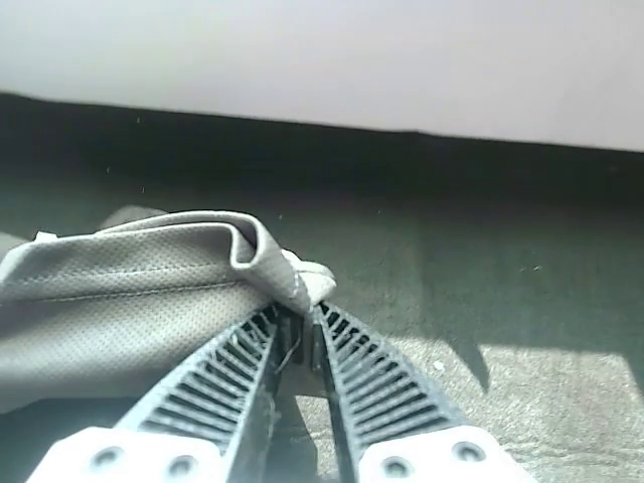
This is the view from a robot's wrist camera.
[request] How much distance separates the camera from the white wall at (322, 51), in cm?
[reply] About 40 centimeters.
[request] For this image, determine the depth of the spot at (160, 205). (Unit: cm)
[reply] About 41 centimeters.
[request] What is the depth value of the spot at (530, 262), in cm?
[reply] About 41 centimeters.
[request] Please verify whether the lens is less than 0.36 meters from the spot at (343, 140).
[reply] No.
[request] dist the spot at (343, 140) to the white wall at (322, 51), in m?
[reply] About 0.09 meters.
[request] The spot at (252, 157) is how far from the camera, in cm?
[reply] About 44 centimeters.
